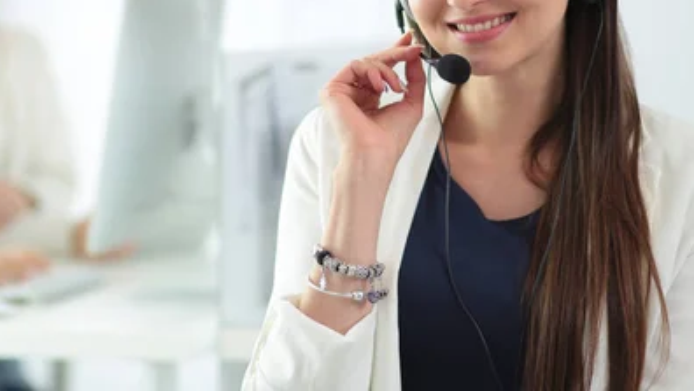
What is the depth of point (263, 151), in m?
2.856
